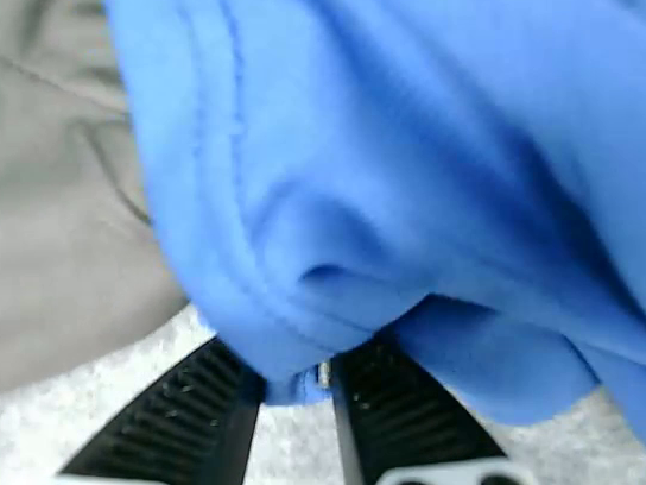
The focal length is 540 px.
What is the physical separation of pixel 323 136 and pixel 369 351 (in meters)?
0.050

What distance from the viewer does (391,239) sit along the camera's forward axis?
12.2cm

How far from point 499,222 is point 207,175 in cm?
6.8

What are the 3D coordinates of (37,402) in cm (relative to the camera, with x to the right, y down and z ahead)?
(-8.2, 4.6, 15.6)

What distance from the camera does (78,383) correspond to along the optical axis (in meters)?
0.154

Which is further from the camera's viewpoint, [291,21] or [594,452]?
[594,452]

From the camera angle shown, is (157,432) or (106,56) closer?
(157,432)

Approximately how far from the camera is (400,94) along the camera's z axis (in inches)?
4.53

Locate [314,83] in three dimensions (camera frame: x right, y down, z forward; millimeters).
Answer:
(-2, -33, 112)

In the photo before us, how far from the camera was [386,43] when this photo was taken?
0.366 feet

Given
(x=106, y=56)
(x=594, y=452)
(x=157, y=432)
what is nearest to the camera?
(x=157, y=432)

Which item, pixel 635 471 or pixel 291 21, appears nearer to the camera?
pixel 291 21

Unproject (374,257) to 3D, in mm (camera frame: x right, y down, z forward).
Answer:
(12, 3, 123)

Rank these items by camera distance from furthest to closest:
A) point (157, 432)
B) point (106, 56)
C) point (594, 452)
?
point (594, 452) → point (106, 56) → point (157, 432)

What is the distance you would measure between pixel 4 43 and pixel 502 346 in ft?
0.471

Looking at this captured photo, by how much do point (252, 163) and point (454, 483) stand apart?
7.2 centimetres

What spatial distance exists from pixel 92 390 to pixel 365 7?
0.411ft

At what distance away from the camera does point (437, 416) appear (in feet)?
0.337

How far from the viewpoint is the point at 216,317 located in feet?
0.410

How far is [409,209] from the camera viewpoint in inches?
4.78

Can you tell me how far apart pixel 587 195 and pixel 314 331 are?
0.070m

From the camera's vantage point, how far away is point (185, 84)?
4.56 inches

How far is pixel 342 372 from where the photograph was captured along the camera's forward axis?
0.388 ft
